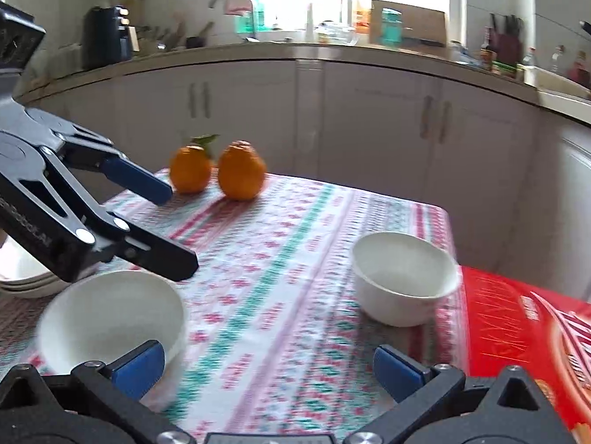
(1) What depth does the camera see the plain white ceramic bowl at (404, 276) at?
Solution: About 12.9 in.
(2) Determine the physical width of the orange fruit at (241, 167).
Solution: About 2.9 in.
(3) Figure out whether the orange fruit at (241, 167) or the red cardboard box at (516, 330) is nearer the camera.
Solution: The red cardboard box.
